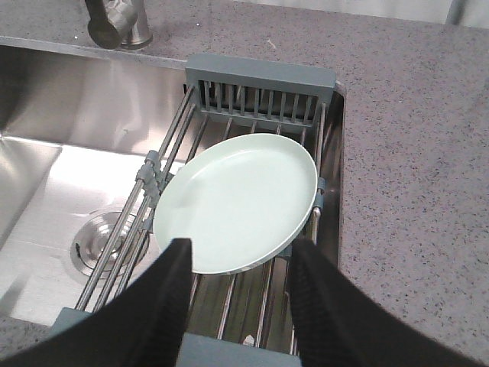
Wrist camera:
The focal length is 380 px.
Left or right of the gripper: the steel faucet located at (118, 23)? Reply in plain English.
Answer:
Left, I think.
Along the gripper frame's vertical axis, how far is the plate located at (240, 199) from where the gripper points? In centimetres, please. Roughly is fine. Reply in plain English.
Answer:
The TCP, moving up or down in the gripper frame to center on the plate located at (240, 199), needs to go 10 centimetres down.
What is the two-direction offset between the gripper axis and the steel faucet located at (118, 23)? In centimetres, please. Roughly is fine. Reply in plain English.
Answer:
The sideways and vertical offset from the gripper's axis to the steel faucet located at (118, 23) is 14 centimetres left and 7 centimetres up.
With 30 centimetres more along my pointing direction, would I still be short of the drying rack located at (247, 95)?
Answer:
Yes.
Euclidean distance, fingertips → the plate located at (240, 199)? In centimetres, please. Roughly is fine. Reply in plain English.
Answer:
It's 26 centimetres.
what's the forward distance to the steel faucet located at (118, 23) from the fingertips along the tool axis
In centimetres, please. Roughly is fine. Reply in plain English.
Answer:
The steel faucet located at (118, 23) is 36 centimetres ahead.
